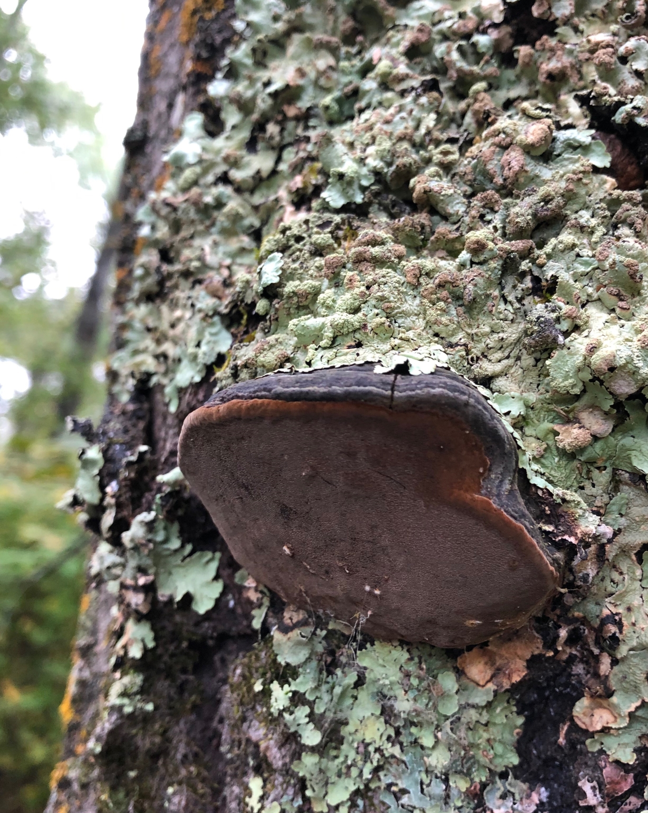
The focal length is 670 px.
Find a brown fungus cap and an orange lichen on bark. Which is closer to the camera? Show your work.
Brown fungus cap: pixel (371, 500), depth ≈ 18.2 cm
Orange lichen on bark: pixel (501, 659), depth ≈ 20.4 cm
Depths: 18.2 < 20.4
Closer to the camera: brown fungus cap
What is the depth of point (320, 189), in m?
0.25
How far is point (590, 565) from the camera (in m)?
0.19
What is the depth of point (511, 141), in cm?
22.7
